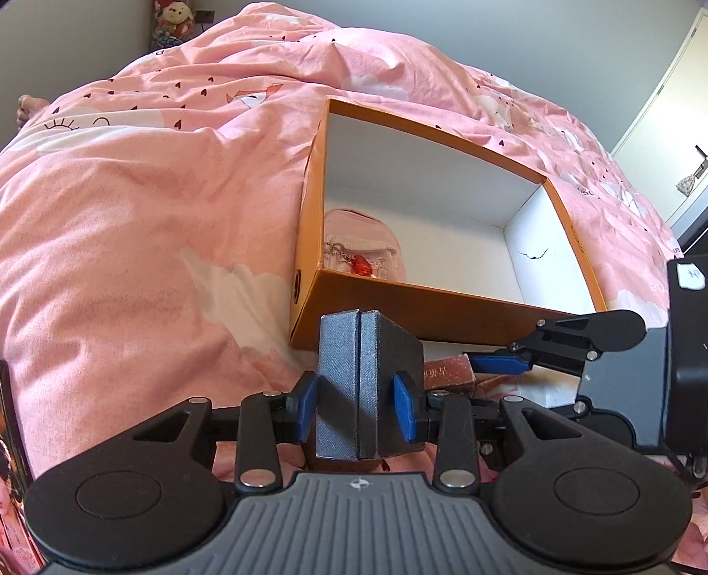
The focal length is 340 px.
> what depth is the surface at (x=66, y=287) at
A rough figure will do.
about 0.13 metres
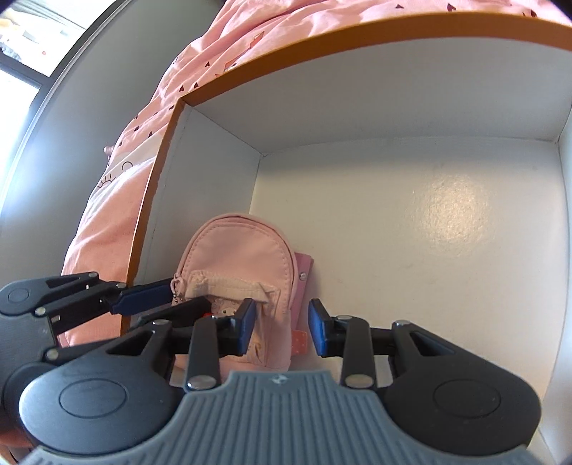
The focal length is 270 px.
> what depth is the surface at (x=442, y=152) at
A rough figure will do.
about 0.15 metres
